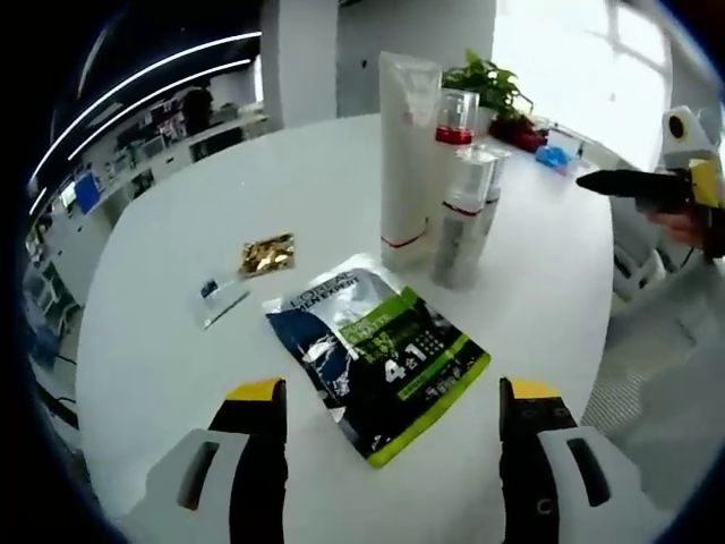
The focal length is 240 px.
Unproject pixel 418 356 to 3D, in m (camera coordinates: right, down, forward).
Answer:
(0.024, 0.056, 0.167)

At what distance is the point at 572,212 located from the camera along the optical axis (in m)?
0.372

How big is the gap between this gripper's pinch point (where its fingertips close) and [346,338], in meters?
0.058

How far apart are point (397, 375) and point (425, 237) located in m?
0.119

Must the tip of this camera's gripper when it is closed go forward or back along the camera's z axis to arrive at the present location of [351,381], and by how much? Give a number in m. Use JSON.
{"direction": "forward", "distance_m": 0.028}

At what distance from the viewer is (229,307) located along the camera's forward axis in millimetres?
193

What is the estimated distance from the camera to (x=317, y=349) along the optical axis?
0.168m

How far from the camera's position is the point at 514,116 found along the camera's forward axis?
0.703 metres

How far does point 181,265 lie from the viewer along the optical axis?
232 mm

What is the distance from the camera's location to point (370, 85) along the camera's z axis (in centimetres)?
225.8

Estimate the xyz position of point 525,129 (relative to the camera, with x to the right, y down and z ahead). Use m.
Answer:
(0.553, -0.593, 0.697)

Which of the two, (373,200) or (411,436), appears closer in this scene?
(411,436)

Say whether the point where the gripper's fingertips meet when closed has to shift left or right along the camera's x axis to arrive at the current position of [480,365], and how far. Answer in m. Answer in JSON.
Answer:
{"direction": "right", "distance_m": 0.074}

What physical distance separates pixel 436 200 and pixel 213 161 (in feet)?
2.636

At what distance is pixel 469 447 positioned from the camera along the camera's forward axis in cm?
12.3

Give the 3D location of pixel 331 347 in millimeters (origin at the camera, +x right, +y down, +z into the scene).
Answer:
(-40, 50, 170)

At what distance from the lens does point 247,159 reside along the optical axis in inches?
20.93

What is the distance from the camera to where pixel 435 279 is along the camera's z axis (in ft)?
0.729

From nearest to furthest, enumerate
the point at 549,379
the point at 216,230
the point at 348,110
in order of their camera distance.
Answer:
1. the point at 549,379
2. the point at 216,230
3. the point at 348,110

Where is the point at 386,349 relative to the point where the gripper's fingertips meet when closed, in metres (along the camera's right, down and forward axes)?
(0.003, 0.001, 0.046)

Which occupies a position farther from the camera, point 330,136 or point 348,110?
point 348,110

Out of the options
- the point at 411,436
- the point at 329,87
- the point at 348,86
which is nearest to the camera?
the point at 411,436

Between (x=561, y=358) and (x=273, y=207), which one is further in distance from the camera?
(x=273, y=207)

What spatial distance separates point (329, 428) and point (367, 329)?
8.1 cm

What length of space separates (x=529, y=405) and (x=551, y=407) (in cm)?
1.0

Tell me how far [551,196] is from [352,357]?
1.690ft

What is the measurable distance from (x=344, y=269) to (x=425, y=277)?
0.078 metres
